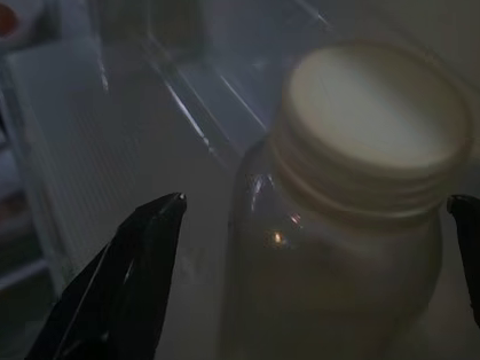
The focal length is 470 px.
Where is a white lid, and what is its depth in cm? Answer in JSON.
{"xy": [371, 133], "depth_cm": 7.3}
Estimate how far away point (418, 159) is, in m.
0.077
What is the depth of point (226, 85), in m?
0.327
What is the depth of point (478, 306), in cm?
9.3
